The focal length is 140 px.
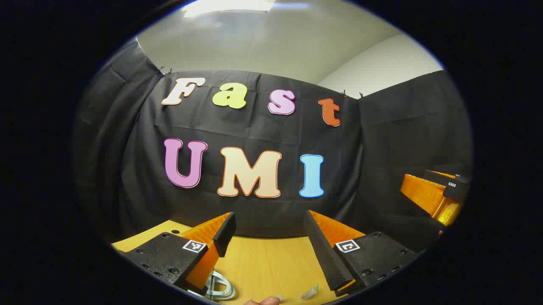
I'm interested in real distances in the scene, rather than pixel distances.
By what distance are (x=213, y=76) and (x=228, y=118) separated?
0.379 meters

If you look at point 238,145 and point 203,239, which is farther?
point 238,145

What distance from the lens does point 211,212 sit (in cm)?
66.3

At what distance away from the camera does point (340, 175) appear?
749 millimetres

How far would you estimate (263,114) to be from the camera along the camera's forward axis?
718 millimetres

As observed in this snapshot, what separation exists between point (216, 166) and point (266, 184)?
28.1cm

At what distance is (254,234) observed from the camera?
69.0cm

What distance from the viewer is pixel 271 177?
697 mm

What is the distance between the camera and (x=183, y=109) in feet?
2.167

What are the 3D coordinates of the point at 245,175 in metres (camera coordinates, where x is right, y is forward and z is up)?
(-0.133, 0.684, -0.121)

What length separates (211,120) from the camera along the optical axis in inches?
26.70

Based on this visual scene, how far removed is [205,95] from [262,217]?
2.886 ft

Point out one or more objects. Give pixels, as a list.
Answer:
- desk [268, 262]

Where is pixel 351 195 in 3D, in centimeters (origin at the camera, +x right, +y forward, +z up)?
(52.9, 74.3, -30.9)

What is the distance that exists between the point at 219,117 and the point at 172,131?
330 mm

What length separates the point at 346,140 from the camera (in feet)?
2.485
